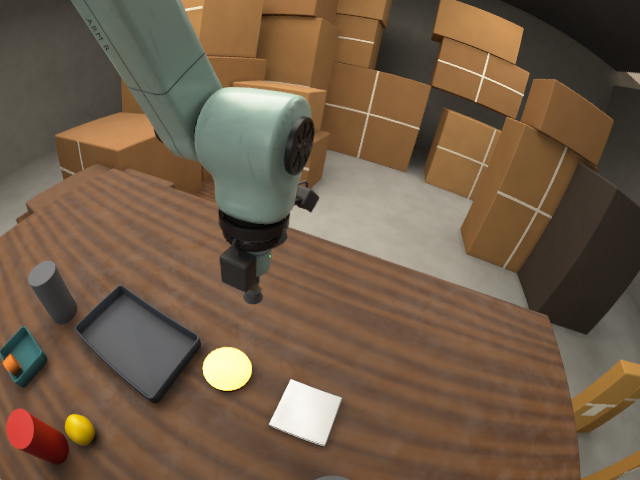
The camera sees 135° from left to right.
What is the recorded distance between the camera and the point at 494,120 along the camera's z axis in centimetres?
468.2

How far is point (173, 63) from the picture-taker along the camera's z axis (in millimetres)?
140

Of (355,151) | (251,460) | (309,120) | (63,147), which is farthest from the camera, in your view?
(355,151)

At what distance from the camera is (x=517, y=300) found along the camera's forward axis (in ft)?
6.124

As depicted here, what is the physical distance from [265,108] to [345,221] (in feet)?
7.296

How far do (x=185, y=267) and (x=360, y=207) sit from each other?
223.7cm

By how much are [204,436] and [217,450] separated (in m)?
0.028

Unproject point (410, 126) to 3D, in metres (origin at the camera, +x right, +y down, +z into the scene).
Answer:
(1.263, -1.584, 3.417)

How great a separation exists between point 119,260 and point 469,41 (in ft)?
13.425

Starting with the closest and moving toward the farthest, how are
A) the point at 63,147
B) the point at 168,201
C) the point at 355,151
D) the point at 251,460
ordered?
the point at 251,460 < the point at 168,201 < the point at 63,147 < the point at 355,151

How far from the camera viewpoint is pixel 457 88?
9.596 ft

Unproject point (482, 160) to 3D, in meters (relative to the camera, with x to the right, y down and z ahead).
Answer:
(2.236, -1.094, 3.161)

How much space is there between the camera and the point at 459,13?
7.597 ft

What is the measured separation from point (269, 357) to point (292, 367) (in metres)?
0.043

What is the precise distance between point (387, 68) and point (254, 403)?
6238 millimetres

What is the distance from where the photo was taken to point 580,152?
1371 mm

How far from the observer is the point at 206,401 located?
1.102ft

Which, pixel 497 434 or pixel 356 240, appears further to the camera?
pixel 356 240

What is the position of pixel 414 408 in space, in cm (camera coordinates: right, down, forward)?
(15.9, 28.4, 37.7)

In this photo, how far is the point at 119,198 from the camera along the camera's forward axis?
716 mm

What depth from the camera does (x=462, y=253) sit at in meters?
2.300

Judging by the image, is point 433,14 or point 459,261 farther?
point 433,14

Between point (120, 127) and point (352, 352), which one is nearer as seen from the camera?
point (352, 352)
